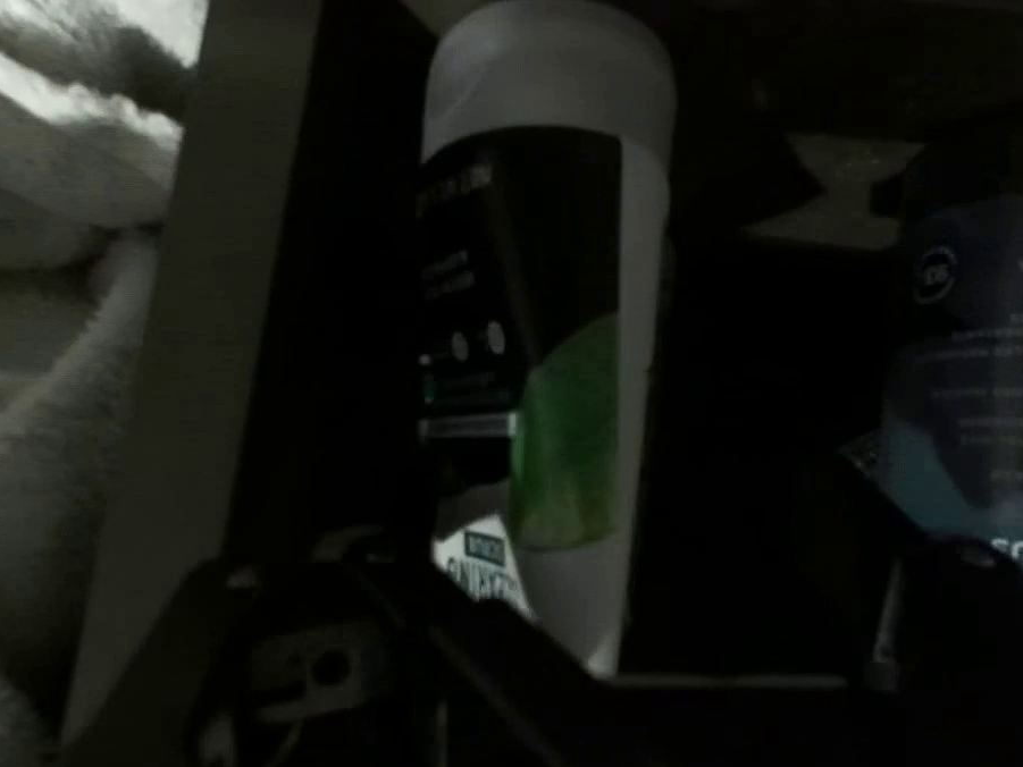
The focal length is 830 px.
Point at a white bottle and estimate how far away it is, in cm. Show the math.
Location: (553, 89)
Opposite edges: (430, 326), (652, 341)
Size in the image = √((652 − 430)² + (341 − 326)²) = 223 px
Actual size ≈ 3.6 cm
Distance from the camera = focal length × actual size ÷ size in the image = 830 × 3.6 ÷ 223 = 13.4 cm
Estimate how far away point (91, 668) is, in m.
0.120
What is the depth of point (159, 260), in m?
0.130
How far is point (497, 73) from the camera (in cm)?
13.3
